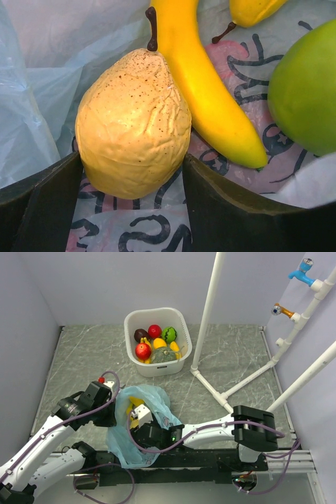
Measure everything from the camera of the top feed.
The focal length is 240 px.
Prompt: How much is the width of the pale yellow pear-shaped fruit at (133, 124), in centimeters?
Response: 6.2cm

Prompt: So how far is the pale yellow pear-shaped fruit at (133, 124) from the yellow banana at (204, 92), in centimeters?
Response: 6.6cm

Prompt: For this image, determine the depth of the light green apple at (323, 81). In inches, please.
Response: 4.6in

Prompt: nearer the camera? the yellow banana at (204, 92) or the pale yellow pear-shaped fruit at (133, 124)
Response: The pale yellow pear-shaped fruit

